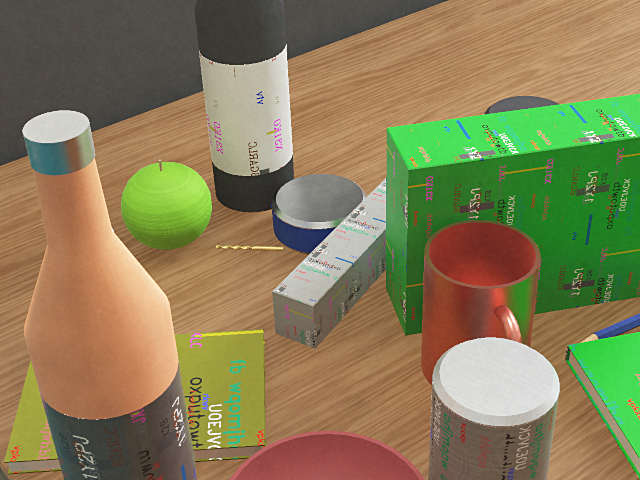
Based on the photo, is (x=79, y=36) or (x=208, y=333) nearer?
(x=208, y=333)

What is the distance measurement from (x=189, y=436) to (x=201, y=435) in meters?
0.11

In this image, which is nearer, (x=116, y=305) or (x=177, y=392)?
(x=116, y=305)

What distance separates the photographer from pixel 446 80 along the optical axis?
1.13 metres

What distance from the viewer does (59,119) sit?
46.5cm

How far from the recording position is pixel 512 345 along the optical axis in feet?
2.00

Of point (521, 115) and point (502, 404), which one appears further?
point (521, 115)

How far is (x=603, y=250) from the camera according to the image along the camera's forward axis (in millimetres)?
776

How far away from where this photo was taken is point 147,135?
1.05m

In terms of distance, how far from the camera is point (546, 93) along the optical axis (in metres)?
1.10

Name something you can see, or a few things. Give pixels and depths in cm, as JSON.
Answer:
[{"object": "box", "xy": [334, 274], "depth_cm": 78.1}, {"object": "bottle", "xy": [99, 326], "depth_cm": 49.3}]

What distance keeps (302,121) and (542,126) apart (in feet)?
1.25

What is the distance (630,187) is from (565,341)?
0.13 m

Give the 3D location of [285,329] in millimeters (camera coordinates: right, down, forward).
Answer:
(-27, 70, 784)

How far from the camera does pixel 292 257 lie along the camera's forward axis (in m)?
0.87

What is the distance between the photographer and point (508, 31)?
1.23 meters

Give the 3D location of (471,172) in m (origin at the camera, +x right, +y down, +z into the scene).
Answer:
(0.107, -0.047, 0.708)

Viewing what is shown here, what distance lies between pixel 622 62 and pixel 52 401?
84.6 cm
